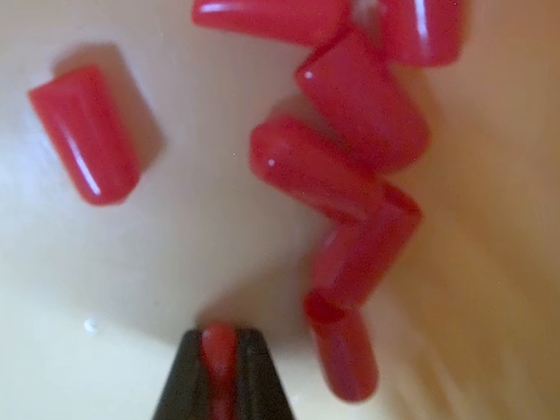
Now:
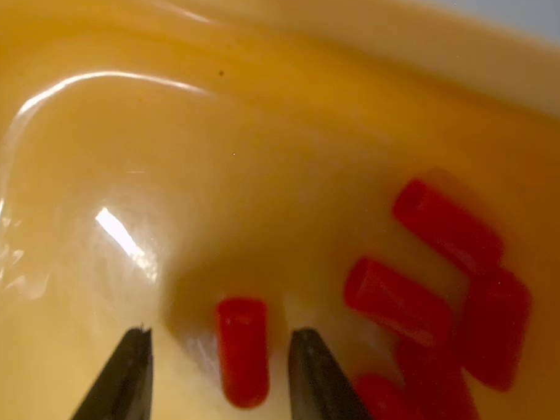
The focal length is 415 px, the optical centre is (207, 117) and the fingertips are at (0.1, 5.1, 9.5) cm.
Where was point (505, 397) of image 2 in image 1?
[451, 68]
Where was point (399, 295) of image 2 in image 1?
out of view
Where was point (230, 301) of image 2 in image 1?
[55, 71]
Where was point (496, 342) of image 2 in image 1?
out of view
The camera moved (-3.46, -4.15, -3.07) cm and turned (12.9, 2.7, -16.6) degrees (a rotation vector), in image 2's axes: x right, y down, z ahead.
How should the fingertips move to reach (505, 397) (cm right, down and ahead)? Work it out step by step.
In image 1: (451, 68)
Lens distortion: small, but non-square pixels can throw off triangulation
Depth: about 10.2 cm
Right of the camera: about 7.3 cm
Down from the camera: about 6.4 cm
From the fingertips = (right, down, depth) - fingertips = (7.3, 6.4, 10.2) - (0.1, 5.1, 9.5) = (7.2, 1.3, 0.7) cm
Would the fingertips close on that exact spot? no
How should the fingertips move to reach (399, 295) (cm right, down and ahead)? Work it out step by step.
In image 1: out of view, so can't triangulate
Depth: about 9.6 cm
Right of the camera: about 4.4 cm
Down from the camera: about 3.8 cm
From the fingertips = (right, down, depth) - fingertips = (4.4, 3.8, 9.6) - (0.1, 5.1, 9.5) = (4.3, -1.3, 0.1) cm
Would the fingertips close on that exact spot? maybe
